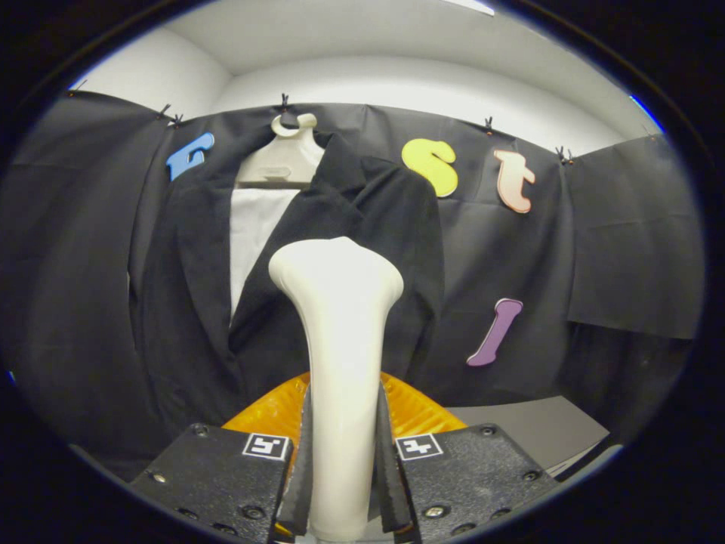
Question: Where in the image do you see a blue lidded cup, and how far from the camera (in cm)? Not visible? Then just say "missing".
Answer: missing

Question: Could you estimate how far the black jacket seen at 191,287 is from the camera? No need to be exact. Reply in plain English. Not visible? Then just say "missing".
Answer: The black jacket seen at 191,287 sits 22 cm from the camera.

